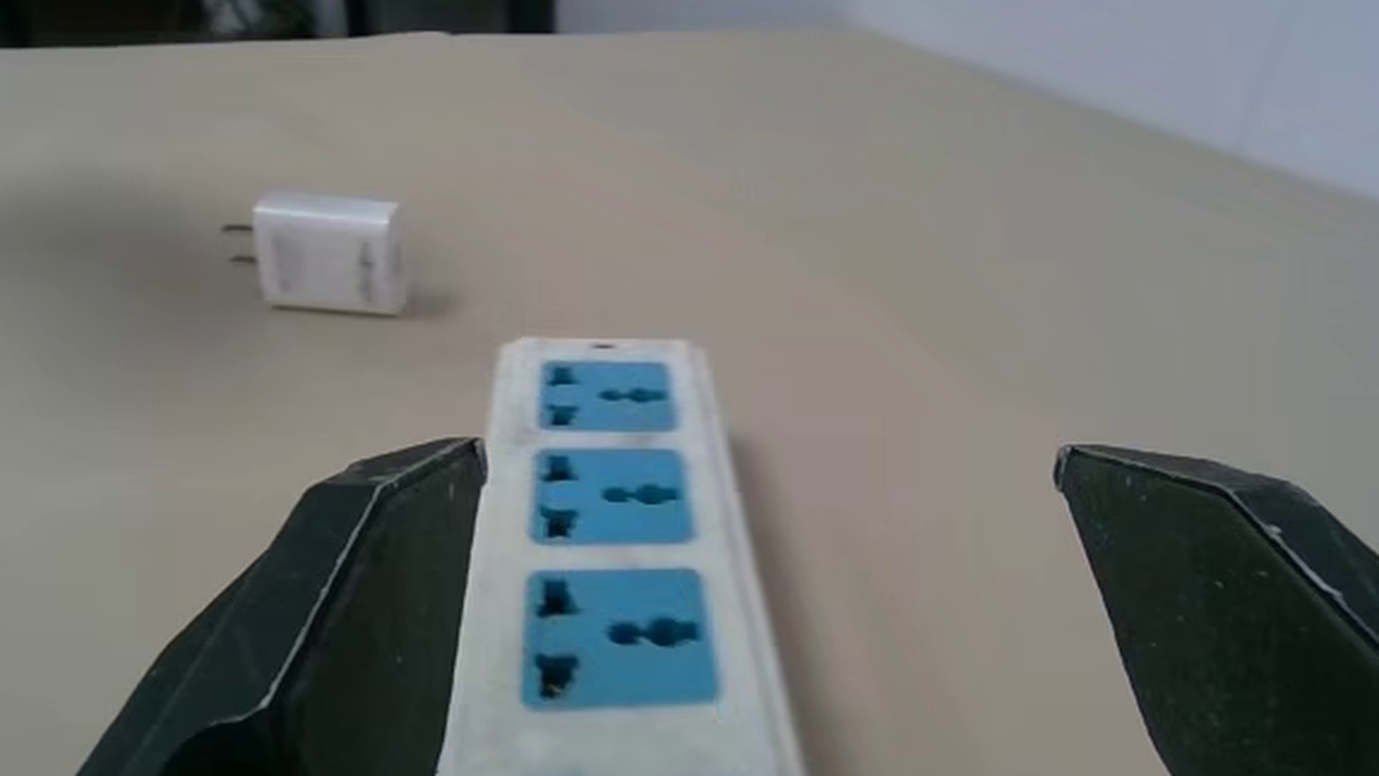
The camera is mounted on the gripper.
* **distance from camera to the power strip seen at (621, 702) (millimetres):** 169
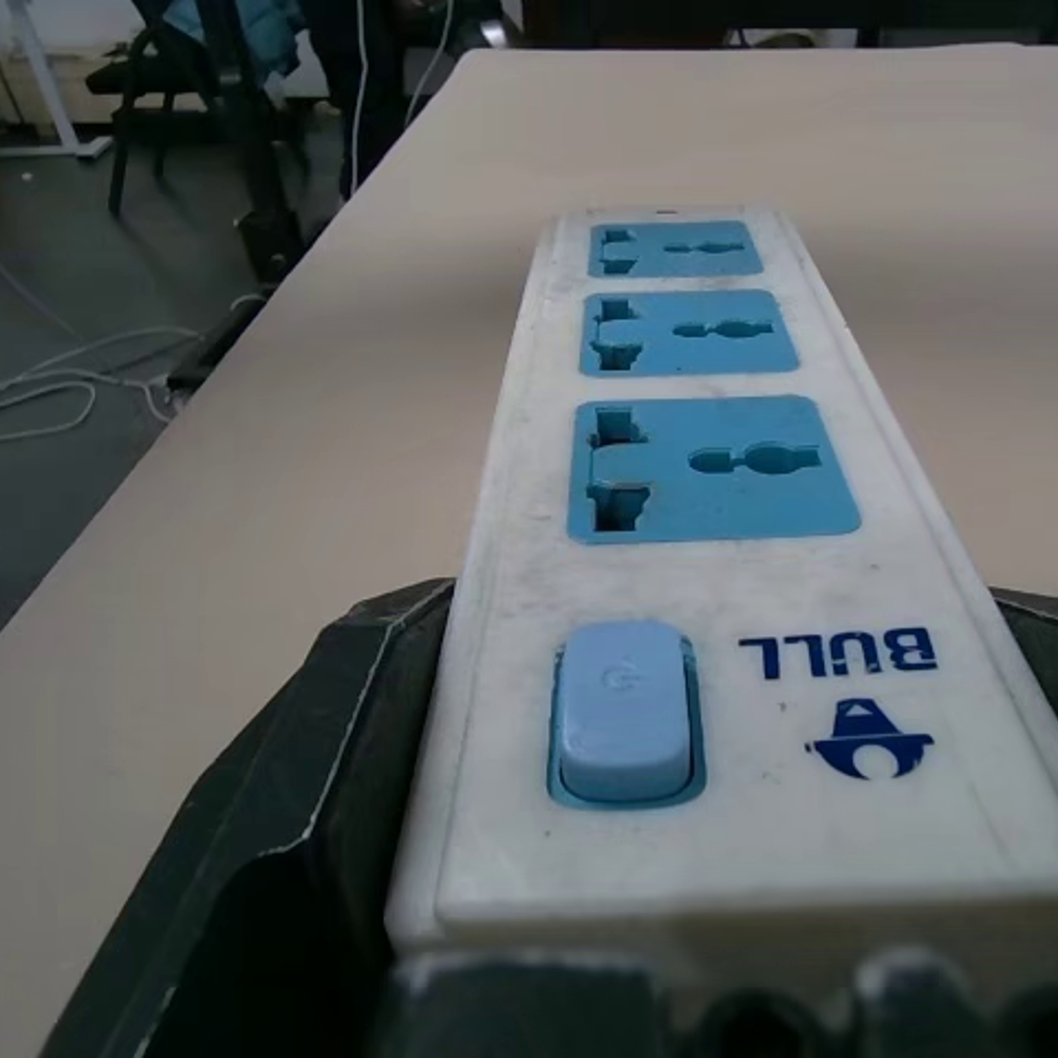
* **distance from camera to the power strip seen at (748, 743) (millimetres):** 70
